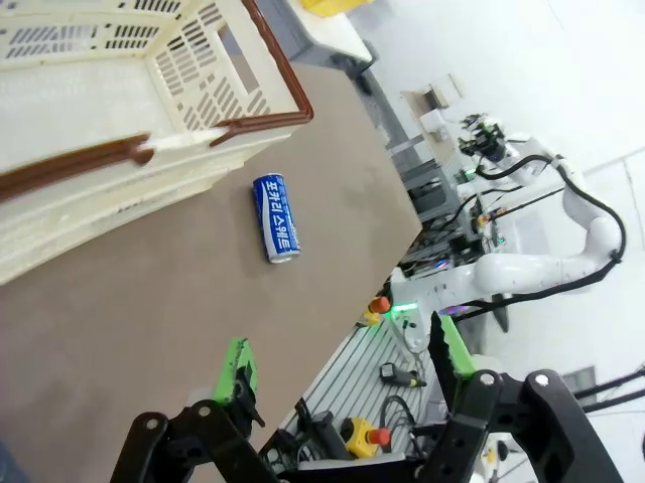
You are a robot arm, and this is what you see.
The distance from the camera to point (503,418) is 9.5 centimeters.
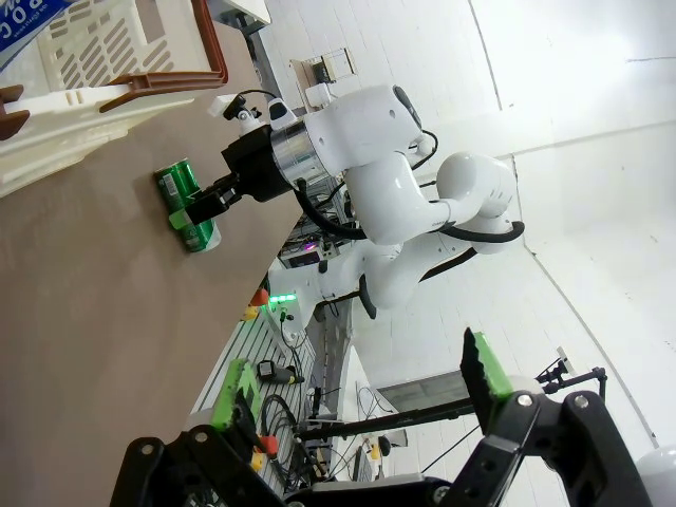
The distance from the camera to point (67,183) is 32.6 centimeters.
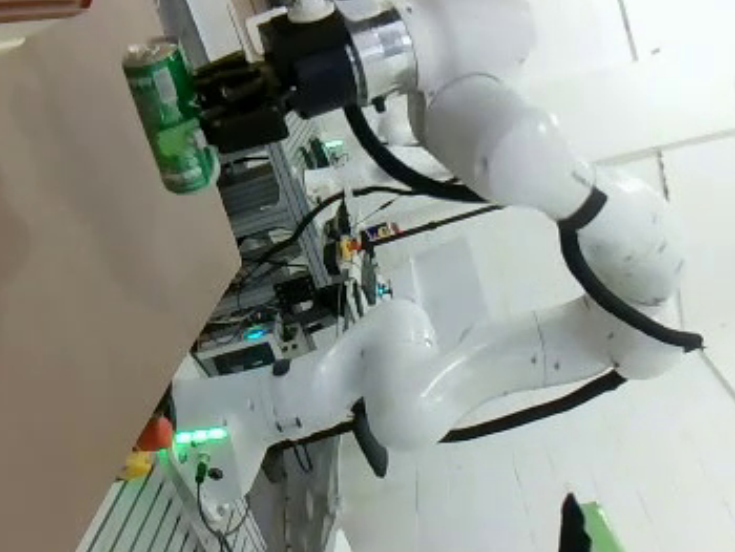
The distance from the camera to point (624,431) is 401.8 centimeters.
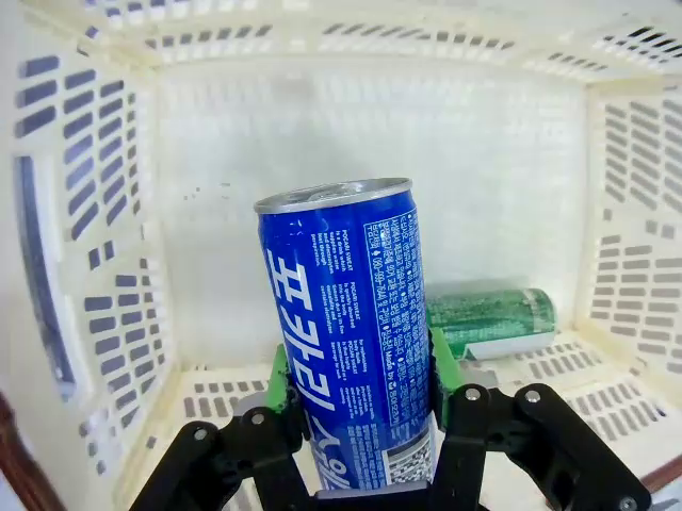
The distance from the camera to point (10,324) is 9.7 centimeters.
